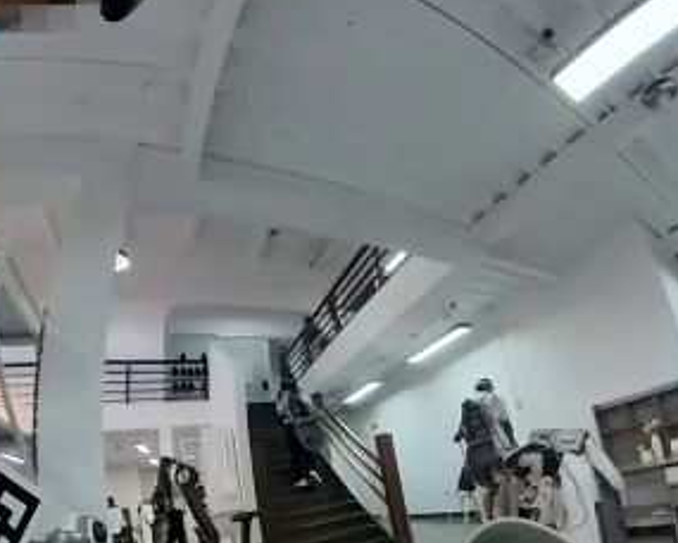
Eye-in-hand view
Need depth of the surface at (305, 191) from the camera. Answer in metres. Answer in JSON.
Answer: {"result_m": 2.42}
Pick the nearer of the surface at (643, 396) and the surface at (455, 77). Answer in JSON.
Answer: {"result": "surface at (455, 77)"}
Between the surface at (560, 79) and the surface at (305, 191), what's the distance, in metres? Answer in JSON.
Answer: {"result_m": 1.54}
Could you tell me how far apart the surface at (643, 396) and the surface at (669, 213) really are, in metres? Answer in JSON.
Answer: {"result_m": 1.85}
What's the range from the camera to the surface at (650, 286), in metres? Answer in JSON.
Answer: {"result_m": 2.44}
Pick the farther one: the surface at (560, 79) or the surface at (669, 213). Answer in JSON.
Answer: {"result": "surface at (669, 213)"}
